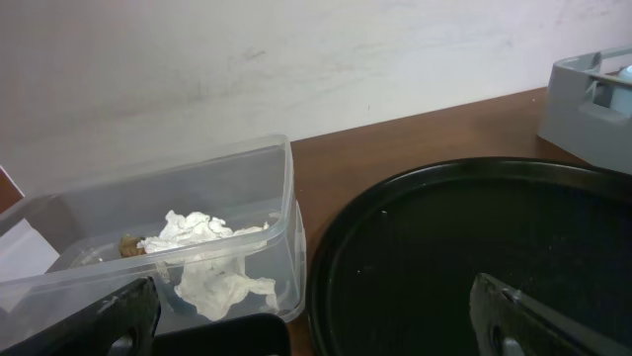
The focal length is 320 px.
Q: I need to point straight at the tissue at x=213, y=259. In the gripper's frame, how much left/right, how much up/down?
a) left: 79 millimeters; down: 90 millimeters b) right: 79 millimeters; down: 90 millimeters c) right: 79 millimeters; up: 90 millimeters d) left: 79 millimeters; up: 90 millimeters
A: a
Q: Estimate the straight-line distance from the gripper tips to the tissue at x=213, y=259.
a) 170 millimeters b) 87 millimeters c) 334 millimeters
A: a
